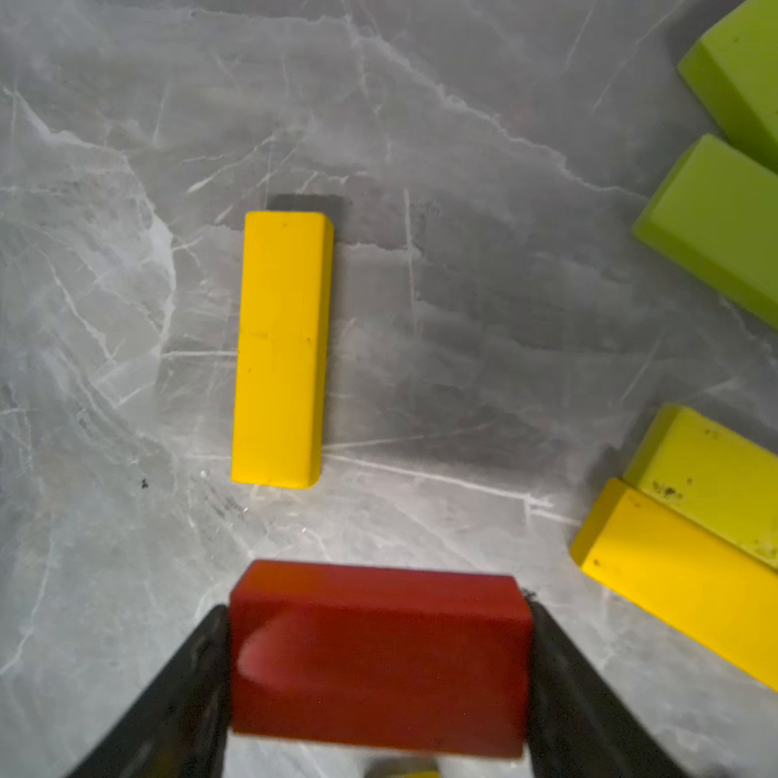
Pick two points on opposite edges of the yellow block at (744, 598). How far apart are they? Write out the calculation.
True size ≈ 2.9 cm
Edges: (714, 651), (764, 565)
Size in pixels = sqrt((764 - 714)^2 + (651 - 565)^2) = 99 px
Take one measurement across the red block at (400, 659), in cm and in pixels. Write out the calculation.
True size ≈ 5.5 cm
Edges: (231, 648), (527, 668)
Size in pixels = sqrt((527 - 231)^2 + (668 - 648)^2) = 297 px
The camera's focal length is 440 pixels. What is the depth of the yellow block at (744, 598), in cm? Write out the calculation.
Depth = focal length * true size / size in pixels = 440 * 2.9 / 99 = 12.9 cm
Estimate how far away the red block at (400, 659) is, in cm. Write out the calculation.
Depth = focal length * true size / size in pixels = 440 * 5.5 / 297 = 8.1 cm
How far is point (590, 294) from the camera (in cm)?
15.3
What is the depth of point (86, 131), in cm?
18.0
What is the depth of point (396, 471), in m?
0.162
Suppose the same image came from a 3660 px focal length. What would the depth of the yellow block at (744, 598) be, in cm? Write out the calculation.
Depth = focal length * true size / size in pixels = 3660 * 2.9 / 99 = 107.2 cm
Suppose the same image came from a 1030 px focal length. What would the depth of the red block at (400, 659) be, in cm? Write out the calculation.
Depth = focal length * true size / size in pixels = 1030 * 5.5 / 297 = 19.1 cm
